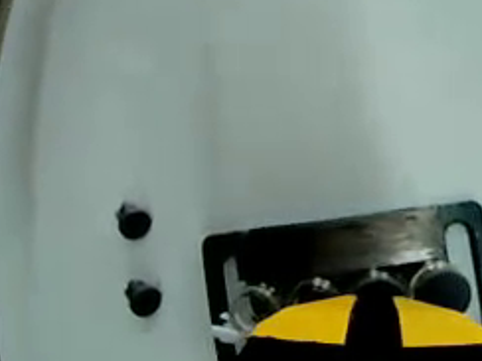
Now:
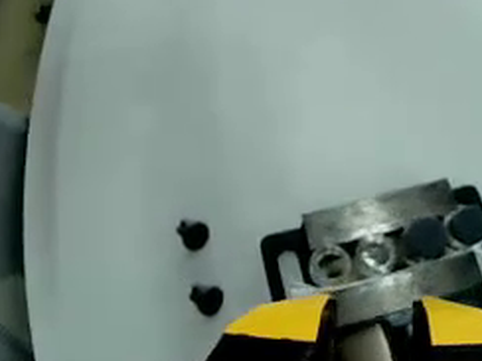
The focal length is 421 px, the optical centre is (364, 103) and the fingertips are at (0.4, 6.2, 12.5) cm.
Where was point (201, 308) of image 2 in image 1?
[134, 307]
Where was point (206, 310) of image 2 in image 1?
[139, 311]
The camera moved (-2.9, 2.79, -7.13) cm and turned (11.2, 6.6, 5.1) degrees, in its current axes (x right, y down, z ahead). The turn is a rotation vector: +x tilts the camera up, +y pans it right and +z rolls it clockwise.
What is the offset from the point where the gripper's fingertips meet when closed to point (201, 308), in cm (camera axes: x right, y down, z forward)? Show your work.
Same point in image 1: (134, 307)
Lens distortion: too large to triangulate
Depth by eye ≈ 20.1 cm
Right of the camera ≈ -9.0 cm
Down from the camera ≈ 11.3 cm
From the fingertips = (right, down, depth) - fingertips = (-9.0, 11.3, 20.1) - (0.4, 6.2, 12.5) = (-9.4, 5.1, 7.6) cm
Would the fingertips close on that exact spot? no
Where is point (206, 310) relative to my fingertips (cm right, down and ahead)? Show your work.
Same point in image 1: (139, 311)
Lens distortion: too large to triangulate
Depth by eye ≈ 20.2 cm
Right of the camera ≈ -8.8 cm
Down from the camera ≈ 11.5 cm
From the fingertips = (right, down, depth) - fingertips = (-8.8, 11.5, 20.2) - (0.4, 6.2, 12.5) = (-9.2, 5.3, 7.7) cm
Would the fingertips close on that exact spot? no
